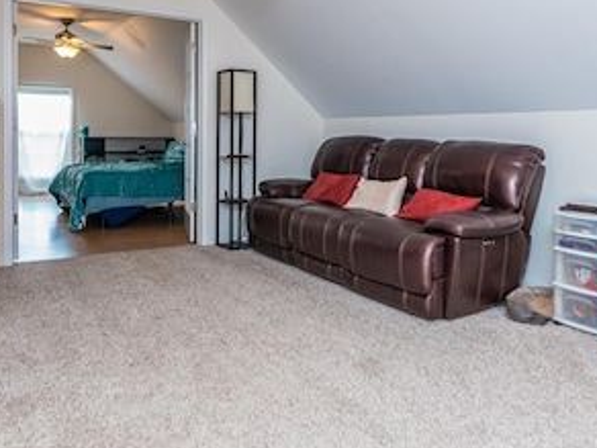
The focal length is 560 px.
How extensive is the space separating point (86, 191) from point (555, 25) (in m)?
4.70

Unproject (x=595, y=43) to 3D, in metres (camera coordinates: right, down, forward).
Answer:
(1.56, -0.95, 2.89)

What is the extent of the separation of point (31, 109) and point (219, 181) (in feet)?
17.0

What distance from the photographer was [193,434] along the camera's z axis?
6.69ft

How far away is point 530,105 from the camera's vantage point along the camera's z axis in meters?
3.69

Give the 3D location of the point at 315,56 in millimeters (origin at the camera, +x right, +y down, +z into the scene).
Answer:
(147, -1469, 4728)

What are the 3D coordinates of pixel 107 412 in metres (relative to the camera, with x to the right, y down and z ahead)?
(-0.72, 0.69, 2.18)

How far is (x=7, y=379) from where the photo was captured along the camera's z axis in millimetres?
2433

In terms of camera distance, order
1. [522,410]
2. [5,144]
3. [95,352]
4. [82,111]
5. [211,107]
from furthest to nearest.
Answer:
[82,111] > [211,107] > [5,144] > [95,352] > [522,410]

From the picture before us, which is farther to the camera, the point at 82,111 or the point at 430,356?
the point at 82,111

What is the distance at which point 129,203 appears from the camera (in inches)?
240

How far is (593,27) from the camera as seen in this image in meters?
2.80

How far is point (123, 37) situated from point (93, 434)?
6.43 metres

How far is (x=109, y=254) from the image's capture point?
4.84 meters

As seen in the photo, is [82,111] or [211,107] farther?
[82,111]

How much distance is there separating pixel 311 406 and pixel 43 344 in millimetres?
1431

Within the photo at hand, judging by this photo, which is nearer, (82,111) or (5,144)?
(5,144)

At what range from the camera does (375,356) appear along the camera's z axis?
2.74 m

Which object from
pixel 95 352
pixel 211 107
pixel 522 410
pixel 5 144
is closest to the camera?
pixel 522 410

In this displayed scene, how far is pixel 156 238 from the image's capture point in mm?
5621

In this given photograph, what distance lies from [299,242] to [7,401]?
2.31m

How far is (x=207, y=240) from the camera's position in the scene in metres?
5.26

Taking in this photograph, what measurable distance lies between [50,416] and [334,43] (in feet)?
11.0
